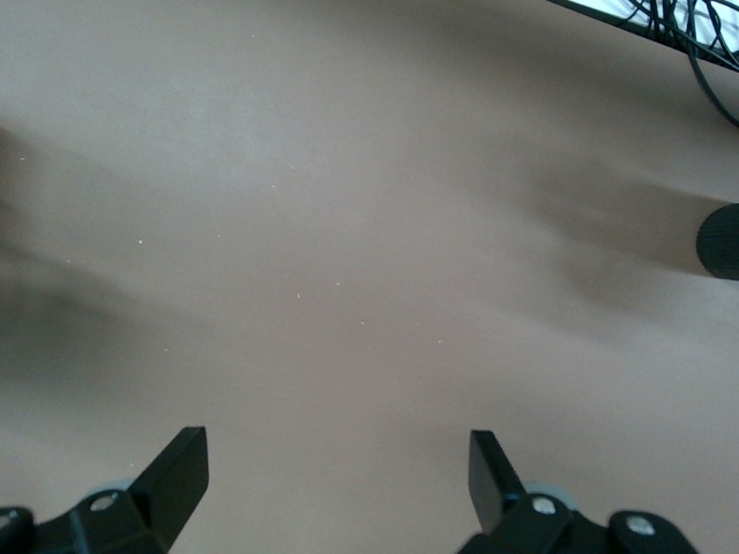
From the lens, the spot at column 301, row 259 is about 578 mm away.
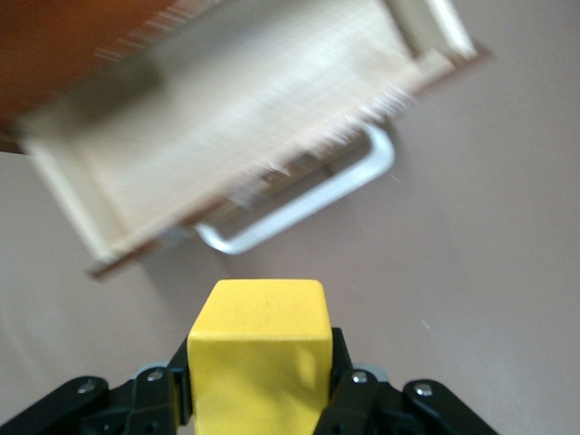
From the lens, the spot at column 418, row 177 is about 430 mm away.
